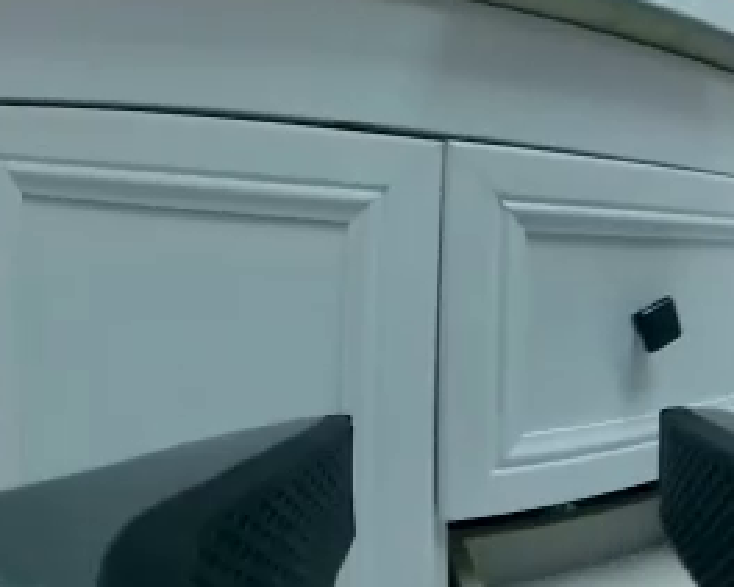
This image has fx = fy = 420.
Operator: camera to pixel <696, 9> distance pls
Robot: 17.5 centimetres
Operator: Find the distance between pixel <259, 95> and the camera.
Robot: 21.5 centimetres
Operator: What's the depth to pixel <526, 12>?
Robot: 21.1 centimetres
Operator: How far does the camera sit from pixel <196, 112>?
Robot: 21.8 centimetres
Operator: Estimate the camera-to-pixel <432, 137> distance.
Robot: 22.2 centimetres
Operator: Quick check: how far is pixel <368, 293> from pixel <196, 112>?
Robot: 13.5 centimetres
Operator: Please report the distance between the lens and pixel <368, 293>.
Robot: 22.6 centimetres
